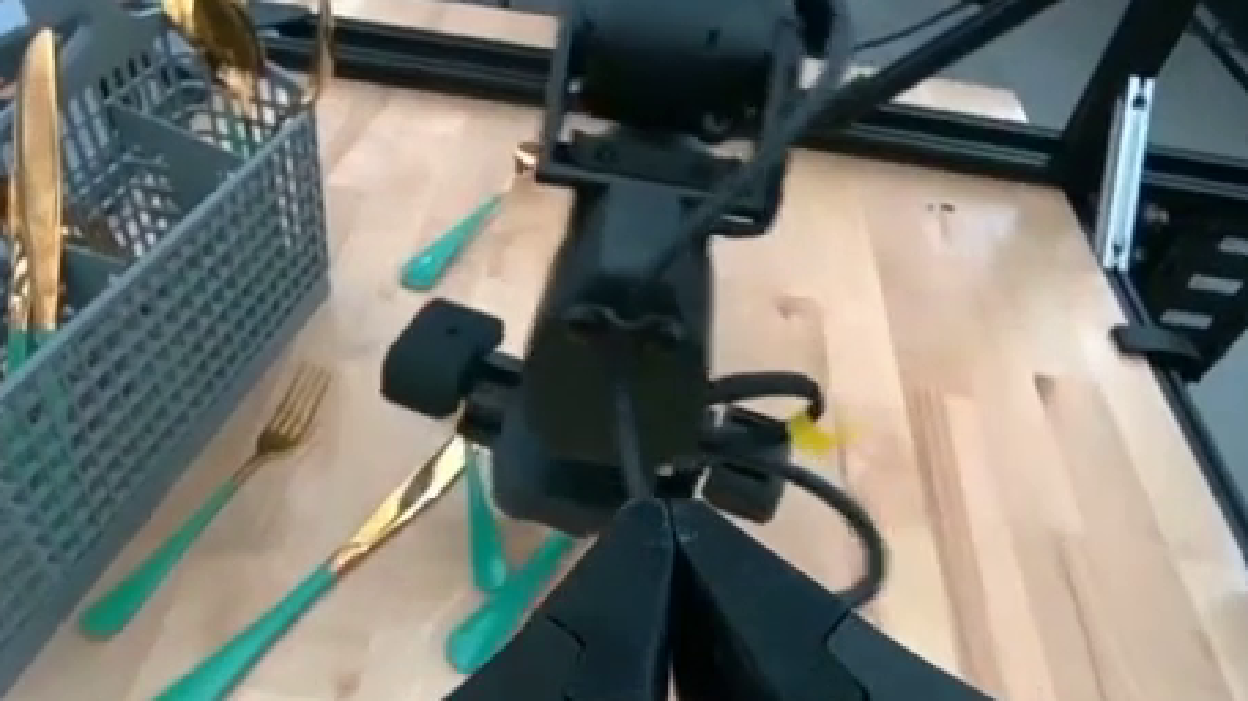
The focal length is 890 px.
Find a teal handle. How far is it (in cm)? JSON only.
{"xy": [201, 688], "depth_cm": 37.9}
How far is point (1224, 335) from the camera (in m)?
0.851
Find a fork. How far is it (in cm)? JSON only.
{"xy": [105, 620], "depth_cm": 39.5}
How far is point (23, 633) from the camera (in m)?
0.369
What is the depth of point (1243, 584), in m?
0.488
